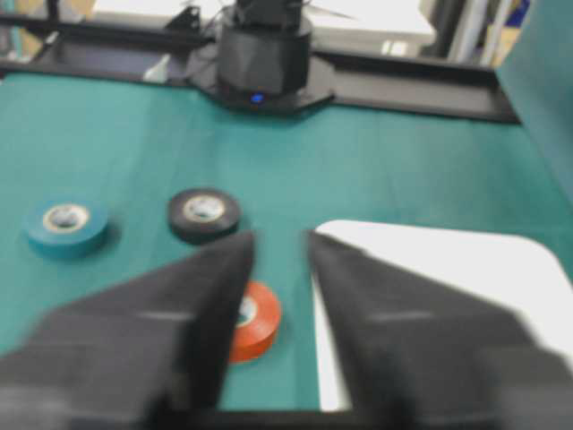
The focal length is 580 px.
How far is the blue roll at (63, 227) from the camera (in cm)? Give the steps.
Real size ≈ 6.9 cm
Endpoints: (23, 227), (106, 227)
Size in the image = 106 − 23 = 83 px
Depth = focal length × real size / size in the image = 580 × 6.9 / 83 = 48.2 cm
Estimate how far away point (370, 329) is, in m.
0.086
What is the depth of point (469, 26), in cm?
216.7
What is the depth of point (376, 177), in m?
0.669
